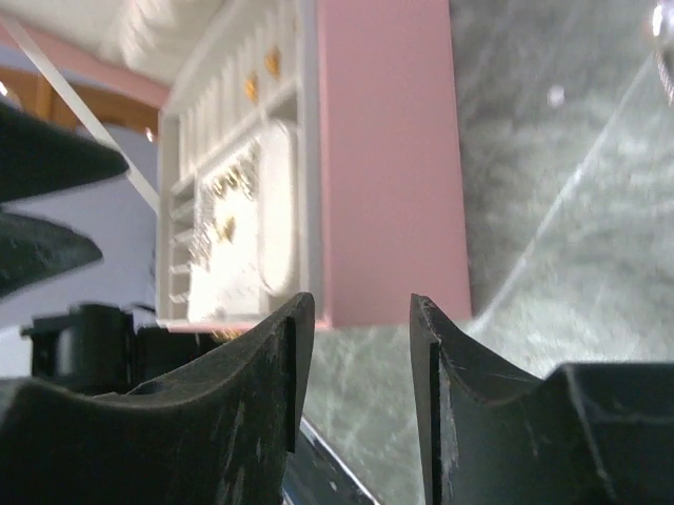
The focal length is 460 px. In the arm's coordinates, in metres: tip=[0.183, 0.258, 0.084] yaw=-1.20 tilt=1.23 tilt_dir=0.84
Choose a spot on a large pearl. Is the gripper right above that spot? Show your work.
Large pearl: pixel (670, 26)
Going straight down, the gripper lands at: (508, 308)
Offset right in the picture ~ 0.075 m
Offset up in the picture ~ 0.086 m
Picture right, in the arm's axes = (cos(yaw), sin(yaw)) = (cos(-1.20), sin(-1.20)) = (0.362, -0.932)
Picture up, in the arm's axes = (-sin(yaw), cos(yaw)) = (0.932, 0.362)
Move = offset right * picture right + offset up * picture up = 0.075 * (0.362, -0.932) + 0.086 * (0.932, 0.362) = (0.107, -0.039) m
New position = tip + move = (0.183, 0.258) + (0.107, -0.039) = (0.290, 0.219) m
Length of the move = sqrt(0.107**2 + (-0.039)**2) = 0.114 m
Lined up (within 0.02 m)? 0.114 >= 0.02, so no
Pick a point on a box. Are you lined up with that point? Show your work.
Box: pixel (313, 194)
Going straight down, the gripper lands at: (508, 308)
Offset right in the picture ~ -0.021 m
Offset up in the picture ~ 0.042 m
Picture right, in the arm's axes = (cos(yaw), sin(yaw)) = (cos(-1.20), sin(-1.20)) = (0.362, -0.932)
Picture up, in the arm's axes = (-sin(yaw), cos(yaw)) = (0.932, 0.362)
Move = offset right * picture right + offset up * picture up = -0.021 * (0.362, -0.932) + 0.042 * (0.932, 0.362) = (0.032, 0.035) m
New position = tip + move = (0.183, 0.258) + (0.032, 0.035) = (0.215, 0.293) m
Length of the move = sqrt(0.032**2 + 0.035**2) = 0.047 m
Lined up (within 0.02 m)? 0.047 >= 0.02, so no
